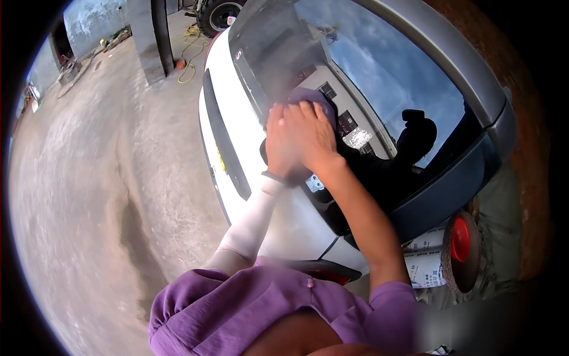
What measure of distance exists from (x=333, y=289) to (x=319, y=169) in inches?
8.44

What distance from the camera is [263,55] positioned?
669mm

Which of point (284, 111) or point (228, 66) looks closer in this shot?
point (284, 111)

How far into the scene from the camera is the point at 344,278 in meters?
0.46

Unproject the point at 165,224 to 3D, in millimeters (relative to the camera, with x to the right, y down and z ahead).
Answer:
(-1007, 379, 1253)

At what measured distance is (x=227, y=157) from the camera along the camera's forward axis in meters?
0.54

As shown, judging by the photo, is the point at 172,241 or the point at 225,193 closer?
the point at 225,193

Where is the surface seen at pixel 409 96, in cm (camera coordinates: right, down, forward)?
(72.5, -48.4, 79.6)

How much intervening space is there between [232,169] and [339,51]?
90.5 cm

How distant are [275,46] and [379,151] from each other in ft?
3.65

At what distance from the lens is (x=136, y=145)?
137.6 cm

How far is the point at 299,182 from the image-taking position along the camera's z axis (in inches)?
16.77

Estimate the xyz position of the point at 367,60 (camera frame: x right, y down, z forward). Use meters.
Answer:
(0.472, -0.678, 0.800)

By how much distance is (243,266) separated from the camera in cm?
33.2

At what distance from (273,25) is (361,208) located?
870mm

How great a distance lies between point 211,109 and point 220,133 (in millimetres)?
107

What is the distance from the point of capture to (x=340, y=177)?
298mm

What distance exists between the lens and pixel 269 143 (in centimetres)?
38.5

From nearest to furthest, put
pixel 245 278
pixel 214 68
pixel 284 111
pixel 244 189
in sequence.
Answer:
pixel 245 278, pixel 284 111, pixel 244 189, pixel 214 68

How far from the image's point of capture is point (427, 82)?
2.385ft

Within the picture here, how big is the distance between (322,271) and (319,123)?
1.275 feet

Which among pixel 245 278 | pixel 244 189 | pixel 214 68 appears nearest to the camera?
pixel 245 278

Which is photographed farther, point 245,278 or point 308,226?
point 308,226
